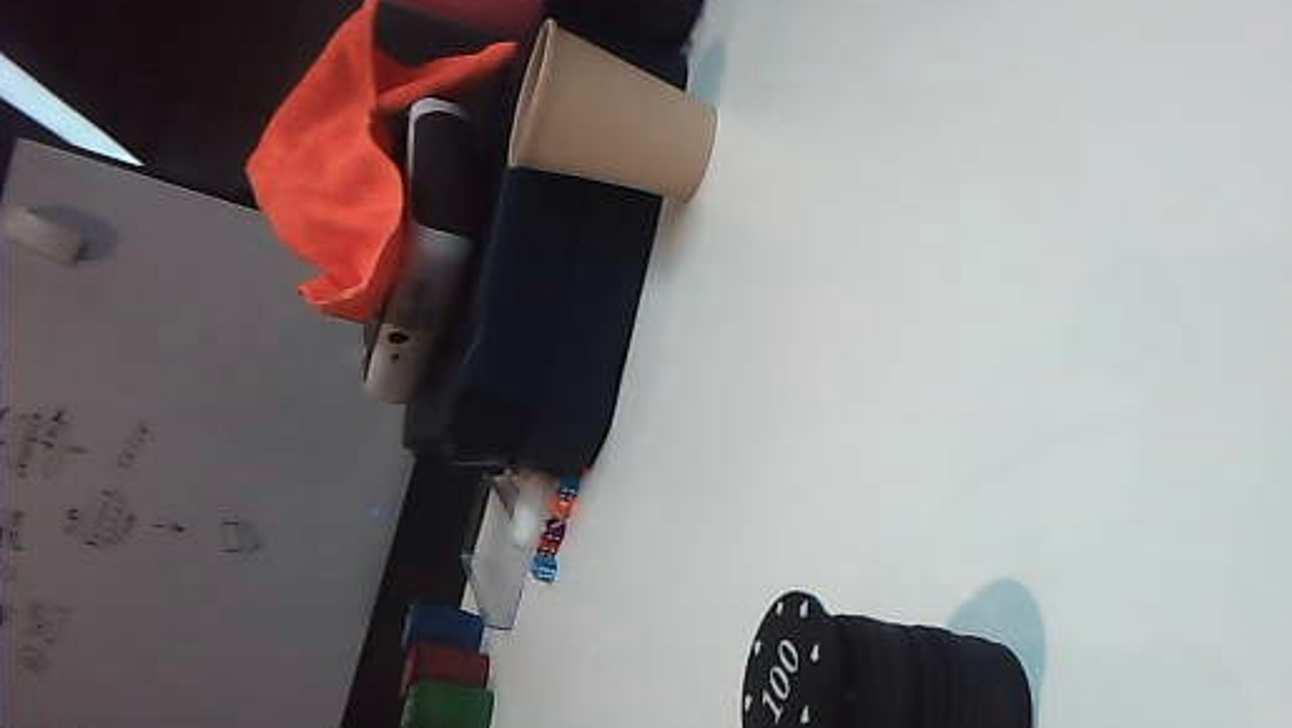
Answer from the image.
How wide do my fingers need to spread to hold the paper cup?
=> 5.8 cm
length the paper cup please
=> 9.7 cm
